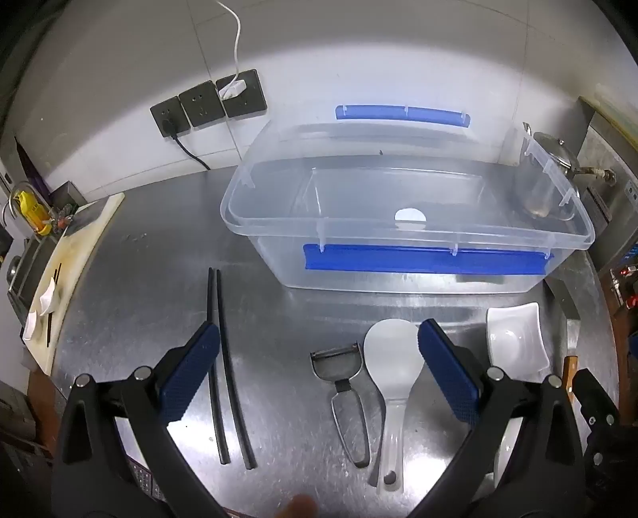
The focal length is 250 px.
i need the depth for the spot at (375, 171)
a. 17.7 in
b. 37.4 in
a
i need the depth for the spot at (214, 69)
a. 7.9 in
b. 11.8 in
b
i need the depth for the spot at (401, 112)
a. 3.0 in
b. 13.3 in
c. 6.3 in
b
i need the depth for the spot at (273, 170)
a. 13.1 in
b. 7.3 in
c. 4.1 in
a
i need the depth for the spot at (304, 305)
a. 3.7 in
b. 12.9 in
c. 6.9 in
b
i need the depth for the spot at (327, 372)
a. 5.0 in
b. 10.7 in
b
